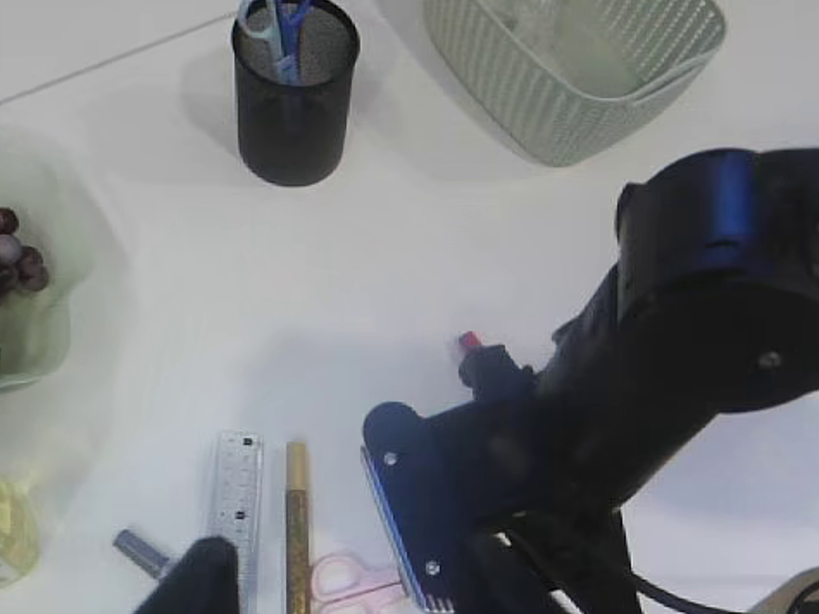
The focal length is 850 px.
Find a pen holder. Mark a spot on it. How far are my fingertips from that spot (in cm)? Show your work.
Where the fingertips would meet: at (350, 595), depth ≈ 12.0 cm
Pen holder: at (293, 93), depth ≈ 53.5 cm
Forward = object depth − fingertip depth = 53.5 − 12.0 = 41.5 cm
Right of the fingertips ≈ -2.8 cm
Down from the fingertips ≈ -20.6 cm
Total distance = √(forward² + right² + down²) = √(41.5² + (-2.8)² + (-20.6)²) = 46.4 cm
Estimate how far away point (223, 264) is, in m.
0.594
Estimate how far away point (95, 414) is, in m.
0.543
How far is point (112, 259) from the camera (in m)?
0.589
